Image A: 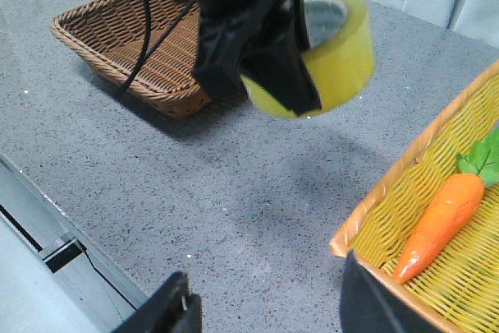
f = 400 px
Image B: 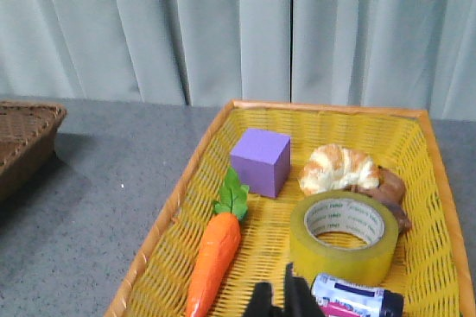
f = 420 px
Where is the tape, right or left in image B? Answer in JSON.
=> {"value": "right"}
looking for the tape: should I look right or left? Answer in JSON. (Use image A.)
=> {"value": "right"}
